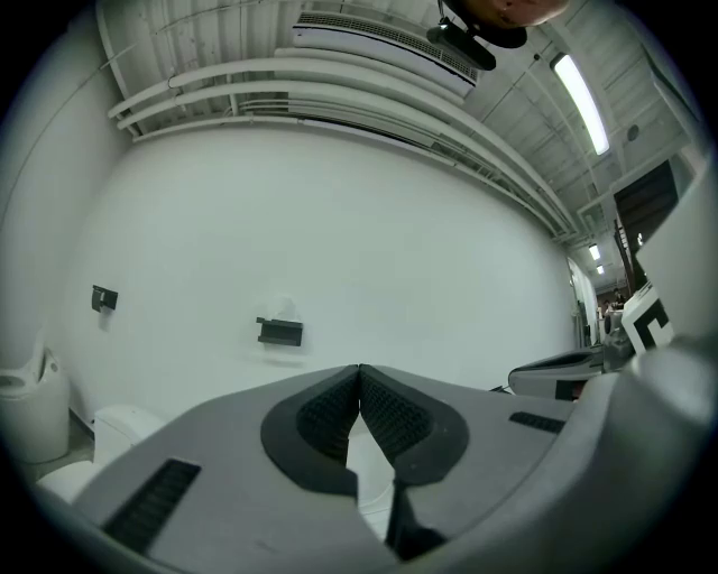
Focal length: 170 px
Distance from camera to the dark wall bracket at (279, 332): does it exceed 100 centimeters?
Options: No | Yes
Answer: No
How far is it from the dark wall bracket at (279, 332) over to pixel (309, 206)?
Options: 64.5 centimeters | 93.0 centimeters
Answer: 64.5 centimeters
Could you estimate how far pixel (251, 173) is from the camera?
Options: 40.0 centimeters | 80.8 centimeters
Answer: 80.8 centimeters
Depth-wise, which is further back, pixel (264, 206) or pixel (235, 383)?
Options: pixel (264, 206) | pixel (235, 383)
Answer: pixel (264, 206)
